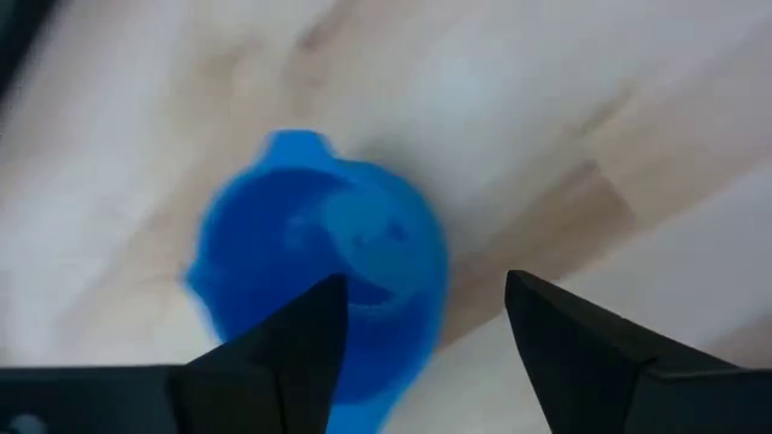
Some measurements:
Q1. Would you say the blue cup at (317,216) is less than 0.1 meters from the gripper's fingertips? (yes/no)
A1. yes

